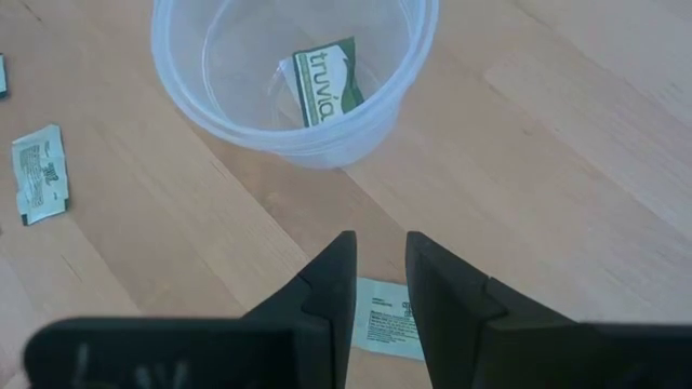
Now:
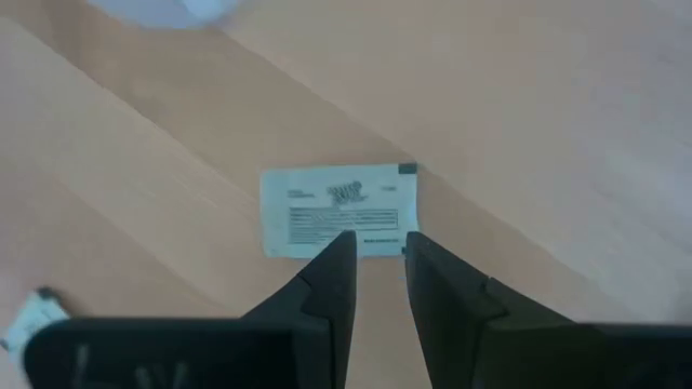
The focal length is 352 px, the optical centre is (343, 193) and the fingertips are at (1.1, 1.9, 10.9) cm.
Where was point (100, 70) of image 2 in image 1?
[248, 181]
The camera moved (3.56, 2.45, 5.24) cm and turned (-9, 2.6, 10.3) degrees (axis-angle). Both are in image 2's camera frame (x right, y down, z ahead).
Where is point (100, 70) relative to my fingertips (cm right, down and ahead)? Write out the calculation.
In image 1: (248, 181)
Lens distortion: small
Corrected for the turn = (248, 181) rotated by (9, -2.6, -10.3) degrees = (224, 144)
Parallax in x = 224 - 100 = 124 px
Pixels from centre = 224 - 343 = -119 px
Depth = (focal length * move right - pixels from centre * move ahead) / parallax = (352 * 3.56 - (-119) * 5.24) / 124 = (1253.12 - (-623.56)) / 124 = 1876.68 / 124 = 15.1 cm
Right of the camera ~ -10.6 cm
Down from the camera ~ -5.3 cm
From the fingertips = (right, down, depth) - fingertips = (-10.6, -5.3, 15.1) - (1.1, 1.9, 10.9) = (-11.7, -7.2, 4.2) cm
Is that point where the fingertips would close? no
